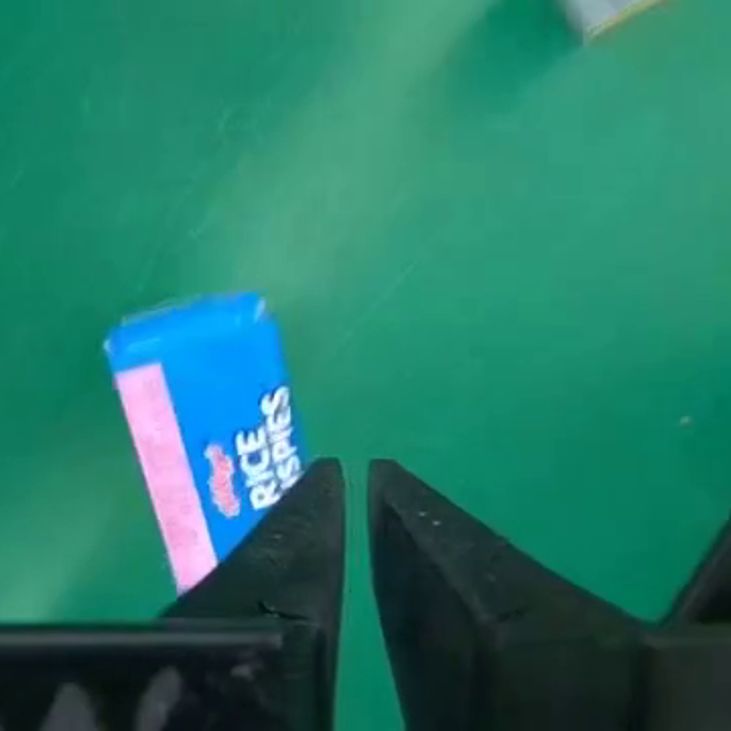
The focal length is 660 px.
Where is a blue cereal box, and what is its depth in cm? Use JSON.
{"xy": [197, 366], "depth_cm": 14.8}
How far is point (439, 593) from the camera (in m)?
0.07
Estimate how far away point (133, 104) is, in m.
0.26
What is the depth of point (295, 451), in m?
0.16
